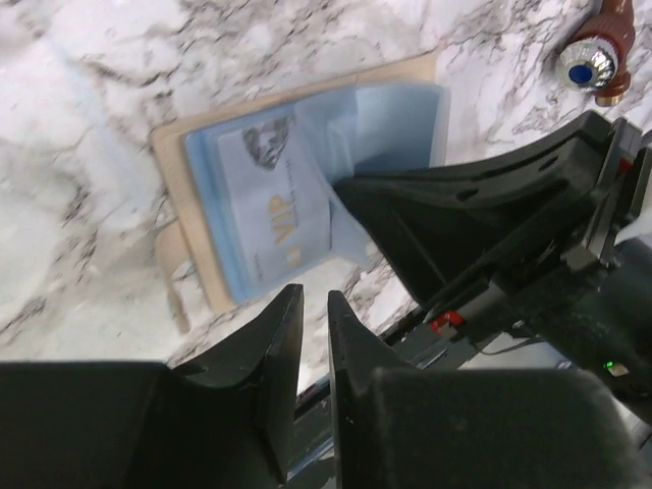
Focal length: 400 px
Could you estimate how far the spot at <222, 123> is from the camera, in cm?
17.3 cm

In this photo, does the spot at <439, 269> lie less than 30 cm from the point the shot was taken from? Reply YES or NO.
YES

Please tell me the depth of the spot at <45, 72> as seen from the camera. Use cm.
13.1 cm

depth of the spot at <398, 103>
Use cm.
22.0 cm

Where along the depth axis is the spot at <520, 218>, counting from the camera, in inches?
5.7 in

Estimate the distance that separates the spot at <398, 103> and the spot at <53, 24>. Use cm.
15.8 cm

